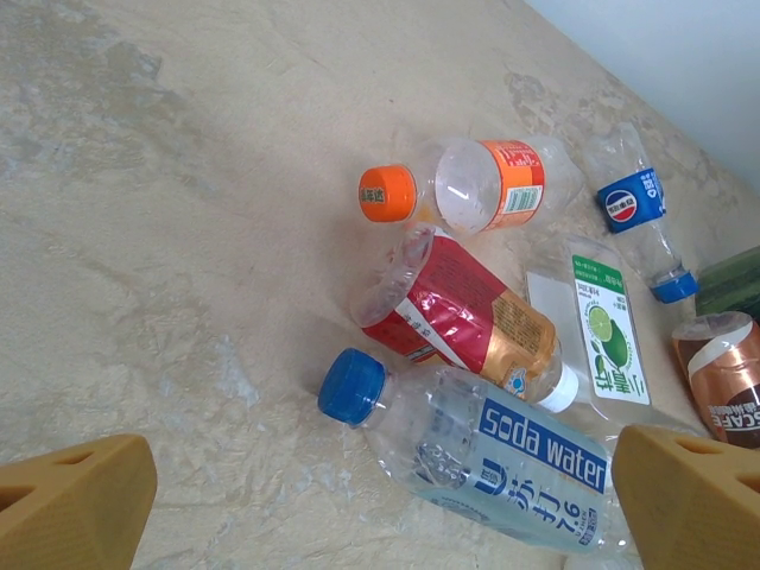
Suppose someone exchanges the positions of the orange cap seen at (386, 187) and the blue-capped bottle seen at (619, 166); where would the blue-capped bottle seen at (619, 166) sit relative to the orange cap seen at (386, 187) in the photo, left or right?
Left

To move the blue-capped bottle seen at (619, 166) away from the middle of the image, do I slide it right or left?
Right

